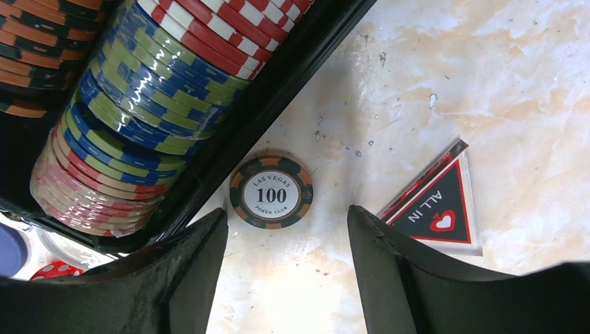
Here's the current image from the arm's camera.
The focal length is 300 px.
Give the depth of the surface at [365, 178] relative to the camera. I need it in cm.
Roughly 14.6 centimeters from the viewpoint.
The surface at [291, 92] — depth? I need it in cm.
Looks like 9.9 centimeters.
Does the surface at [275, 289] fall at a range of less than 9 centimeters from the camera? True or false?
False
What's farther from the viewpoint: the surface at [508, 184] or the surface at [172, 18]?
That would be the surface at [508, 184].
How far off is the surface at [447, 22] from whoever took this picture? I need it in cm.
I'd estimate 11.7 centimeters.
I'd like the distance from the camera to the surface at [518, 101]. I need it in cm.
Around 13.3 centimeters.
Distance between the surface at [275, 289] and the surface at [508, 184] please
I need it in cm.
About 13.9 centimeters apart.
